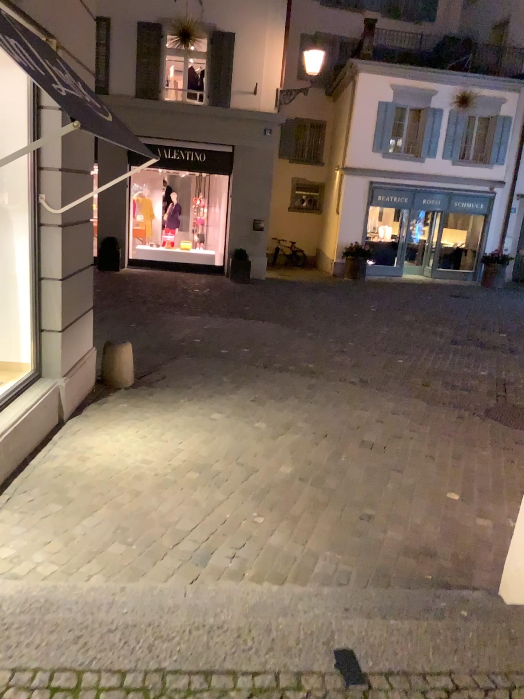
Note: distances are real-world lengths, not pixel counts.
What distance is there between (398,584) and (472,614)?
24.1 inches

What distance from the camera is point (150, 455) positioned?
4.13m

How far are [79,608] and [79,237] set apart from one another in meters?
3.10

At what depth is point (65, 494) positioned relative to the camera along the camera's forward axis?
349 cm

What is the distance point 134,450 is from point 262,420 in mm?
1229

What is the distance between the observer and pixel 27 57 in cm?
261

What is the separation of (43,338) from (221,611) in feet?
9.63

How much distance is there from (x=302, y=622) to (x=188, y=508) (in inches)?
59.2

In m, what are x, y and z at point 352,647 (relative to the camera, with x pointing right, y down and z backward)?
(0.30, 1.01, -1.91)

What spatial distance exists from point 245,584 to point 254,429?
2.27 metres

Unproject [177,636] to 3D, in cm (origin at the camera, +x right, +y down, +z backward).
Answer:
(-27, 96, -190)

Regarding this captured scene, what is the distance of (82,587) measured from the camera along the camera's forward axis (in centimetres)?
229

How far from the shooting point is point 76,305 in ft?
15.4

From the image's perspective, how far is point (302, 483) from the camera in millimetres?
3953

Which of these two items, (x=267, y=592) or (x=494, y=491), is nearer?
(x=267, y=592)

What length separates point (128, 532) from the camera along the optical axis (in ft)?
10.2

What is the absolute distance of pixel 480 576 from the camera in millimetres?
2947

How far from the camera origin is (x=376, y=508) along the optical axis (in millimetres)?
3723

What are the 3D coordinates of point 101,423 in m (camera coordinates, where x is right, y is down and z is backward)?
(-1.29, 0.66, -4.67)
